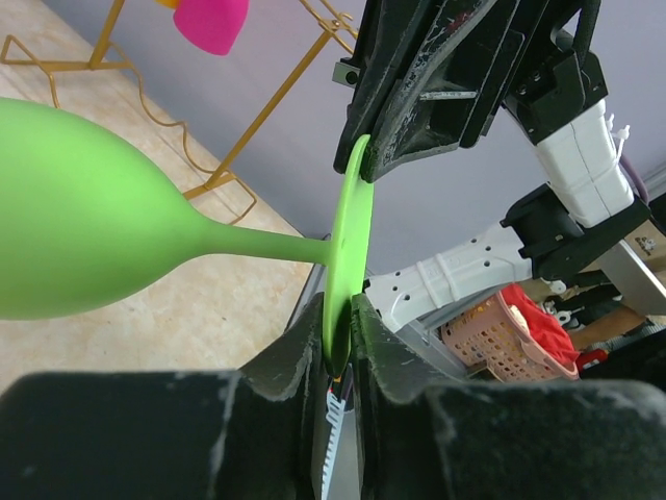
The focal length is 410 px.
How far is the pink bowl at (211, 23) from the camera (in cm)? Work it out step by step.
Actual size: about 8.4 cm
Edges: (177, 27), (241, 27)
Apparent size = 241 - 177 = 64 px
Distance = focal length * actual size / apparent size = 410 * 8.4 / 64 = 53.8 cm
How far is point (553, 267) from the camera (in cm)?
44.2
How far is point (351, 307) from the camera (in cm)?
13.8
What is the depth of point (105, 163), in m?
0.12
